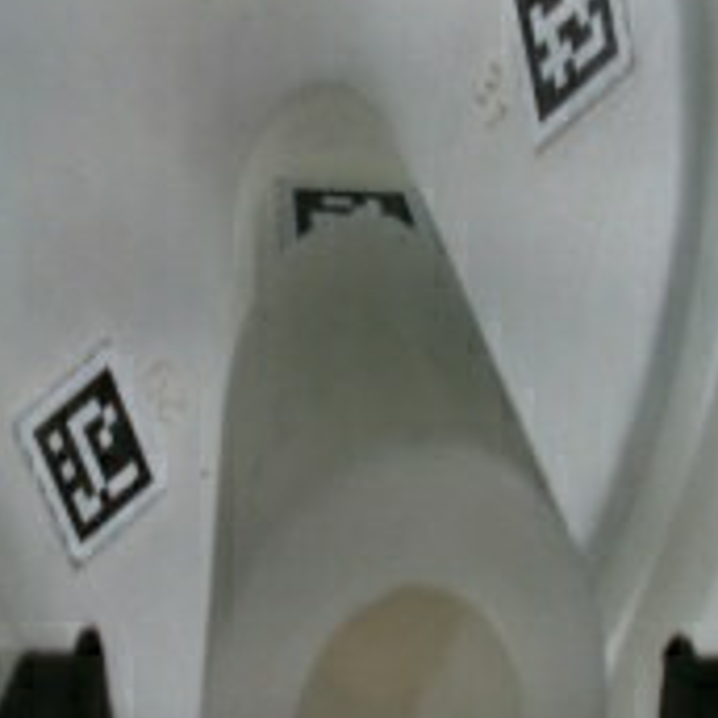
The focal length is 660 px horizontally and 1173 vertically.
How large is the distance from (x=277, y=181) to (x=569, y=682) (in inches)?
3.00

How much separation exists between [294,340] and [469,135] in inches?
3.46

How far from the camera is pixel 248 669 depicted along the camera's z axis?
6.5 cm

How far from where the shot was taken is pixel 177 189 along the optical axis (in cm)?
14.9

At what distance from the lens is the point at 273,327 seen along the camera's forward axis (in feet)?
0.28

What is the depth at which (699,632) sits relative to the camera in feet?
0.56

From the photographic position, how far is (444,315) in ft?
0.27

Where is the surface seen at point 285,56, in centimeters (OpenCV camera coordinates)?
(-1.6, -3.8, 14.6)

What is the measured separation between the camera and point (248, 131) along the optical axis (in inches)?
5.83

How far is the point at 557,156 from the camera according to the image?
0.16 m

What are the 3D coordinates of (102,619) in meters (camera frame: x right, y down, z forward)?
(-0.066, 0.038, 0.169)

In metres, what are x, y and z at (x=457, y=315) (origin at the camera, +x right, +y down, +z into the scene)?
(0.013, -0.003, 0.085)

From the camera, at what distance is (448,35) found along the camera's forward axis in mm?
151

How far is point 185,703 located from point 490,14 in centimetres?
12.7

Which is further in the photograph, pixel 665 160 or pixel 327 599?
pixel 665 160

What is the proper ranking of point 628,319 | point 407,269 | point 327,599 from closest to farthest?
point 327,599 < point 407,269 < point 628,319

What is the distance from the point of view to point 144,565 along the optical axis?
0.551 ft

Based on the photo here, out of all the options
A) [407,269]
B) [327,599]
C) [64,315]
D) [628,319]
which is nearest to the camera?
[327,599]

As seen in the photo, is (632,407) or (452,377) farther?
(632,407)

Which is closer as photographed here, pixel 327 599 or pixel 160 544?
pixel 327 599

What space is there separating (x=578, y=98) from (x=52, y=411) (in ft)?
0.43

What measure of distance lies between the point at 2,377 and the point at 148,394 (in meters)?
0.03

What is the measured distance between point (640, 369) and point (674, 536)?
26 millimetres
